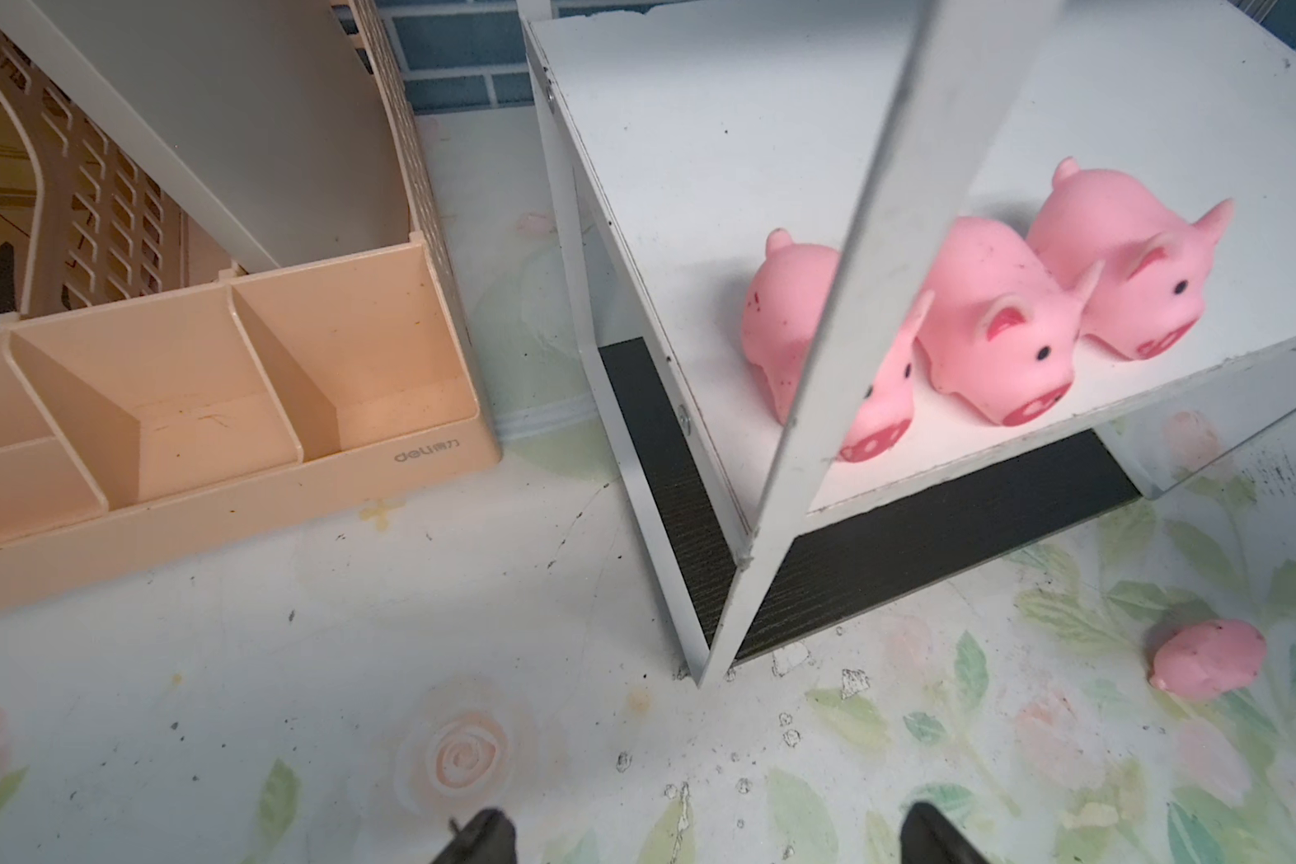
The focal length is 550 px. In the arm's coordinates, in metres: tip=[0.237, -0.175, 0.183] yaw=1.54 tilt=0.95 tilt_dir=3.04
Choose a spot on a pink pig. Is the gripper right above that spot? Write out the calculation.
Pink pig: at (1105, 219)
Spot straight below the gripper: (666, 808)
Offset right in the image: about 0.094 m
Offset up in the image: about 0.118 m
Image right, in the arm's axes = (cos(yaw), sin(yaw)) = (cos(1.54), sin(1.54)) = (0.031, 1.000)
Image up, in the arm's axes = (-sin(yaw), cos(yaw)) = (-1.000, 0.031)
Move = offset right * image right + offset up * image up = 0.094 * (0.031, 1.000) + 0.118 * (-1.000, 0.031) = (-0.115, 0.098) m
Target = tip + move = (0.237, -0.175) + (-0.115, 0.098) = (0.122, -0.077) m
Length of the move = sqrt((-0.115)^2 + 0.098^2) = 0.151 m
Lined up (within 0.02 m)? 0.151 >= 0.02, so no
